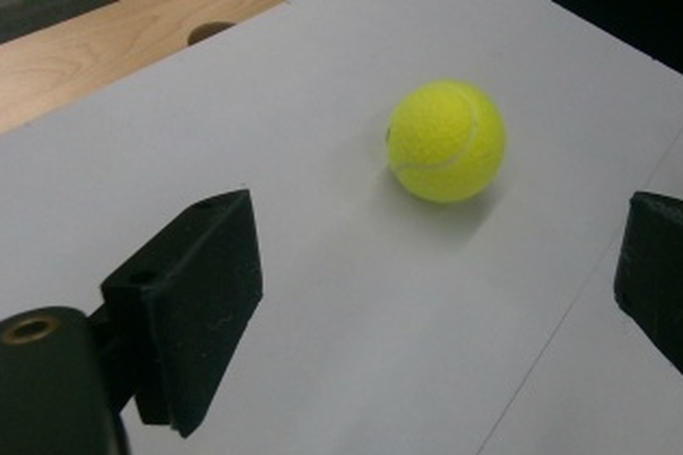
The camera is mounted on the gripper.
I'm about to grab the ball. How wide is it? 2.5 in
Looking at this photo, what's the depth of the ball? 9.2 in
